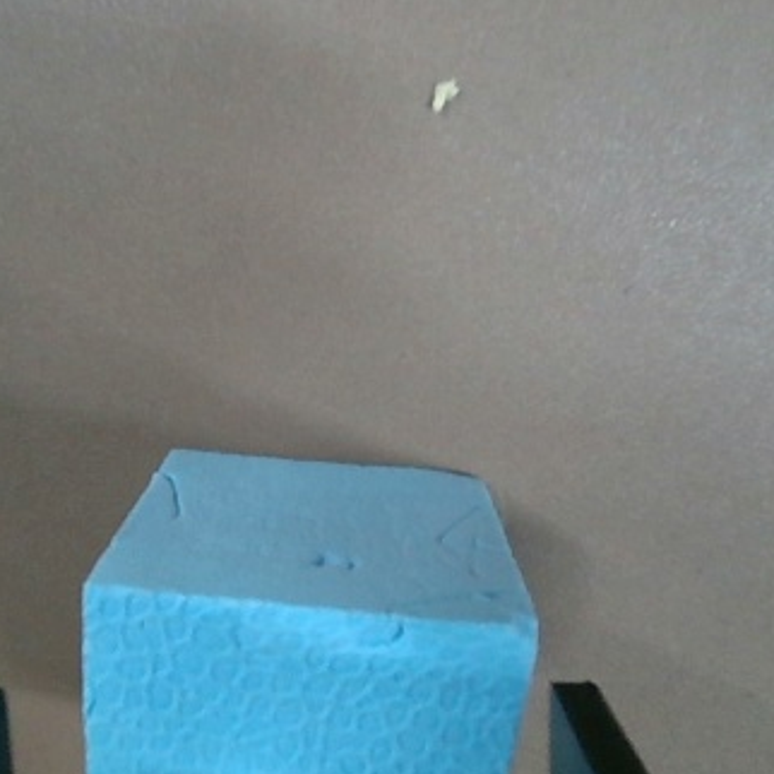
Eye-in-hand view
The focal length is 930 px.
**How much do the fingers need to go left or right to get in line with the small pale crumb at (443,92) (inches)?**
1.1 in right, more or less.

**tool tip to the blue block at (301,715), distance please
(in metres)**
The gap is 0.046 m.

